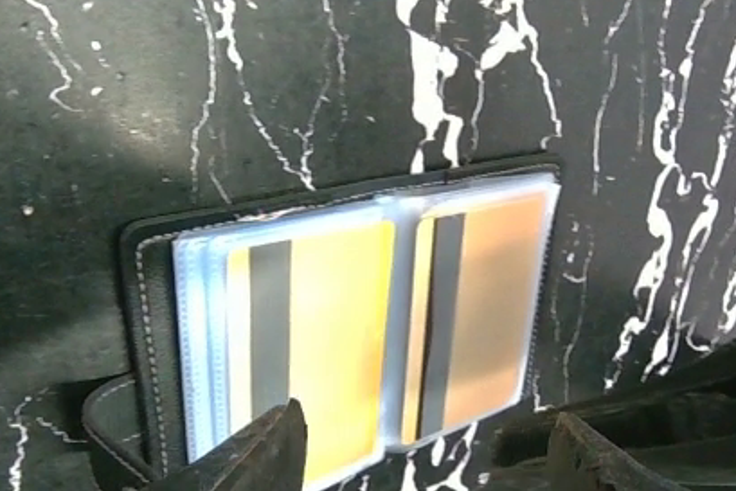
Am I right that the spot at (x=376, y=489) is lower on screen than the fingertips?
Yes.
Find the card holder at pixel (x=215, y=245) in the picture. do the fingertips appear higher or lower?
In the picture, the fingertips appear lower than the card holder at pixel (x=215, y=245).
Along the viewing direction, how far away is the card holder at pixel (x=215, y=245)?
Roughly 17 centimetres.
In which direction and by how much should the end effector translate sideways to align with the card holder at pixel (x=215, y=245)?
Estimate: 5 centimetres left.
